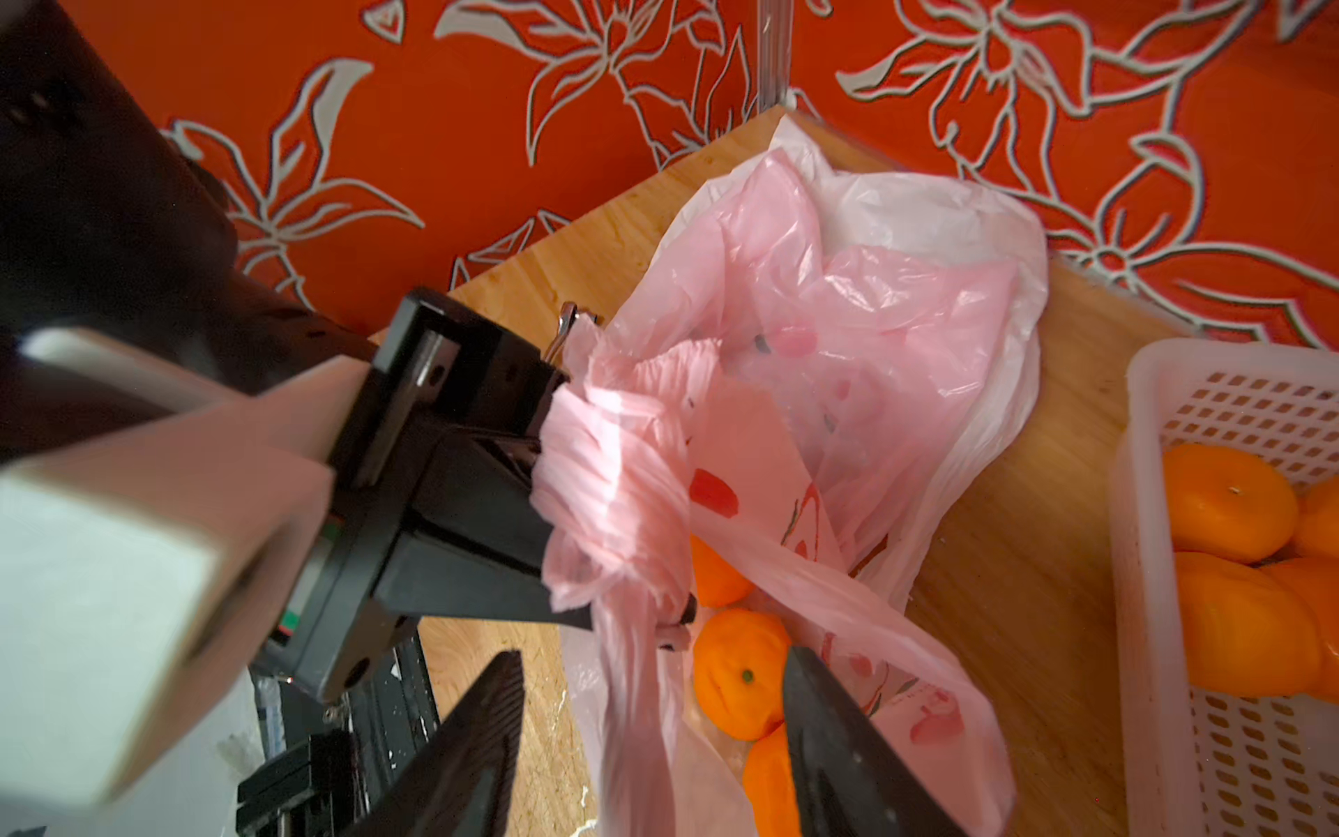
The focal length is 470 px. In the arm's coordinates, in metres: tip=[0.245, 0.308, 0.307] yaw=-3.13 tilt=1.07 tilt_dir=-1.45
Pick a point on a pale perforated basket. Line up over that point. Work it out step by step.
Pale perforated basket: pixel (1159, 378)
Where the gripper would land: (732, 729)
Offset right in the image ≈ 0.302 m
Offset up in the image ≈ 0.186 m
Image right, in the arm's axes = (cos(yaw), sin(yaw)) = (cos(-3.13), sin(-3.13)) = (-1.000, -0.012)
Image up, in the arm's axes = (-sin(yaw), cos(yaw)) = (0.012, -1.000)
Move = offset right × image right + offset up × image up = 0.302 × (-1.000, -0.012) + 0.186 × (0.012, -1.000) = (-0.300, -0.190) m
New position = tip + move = (0.245, 0.308) + (-0.300, -0.190) = (-0.055, 0.118) m
Length of the move = √((-0.300)² + (-0.190)²) = 0.355 m
Lined up before moving (within 0.02 m)? 0.355 ≥ 0.02, so no
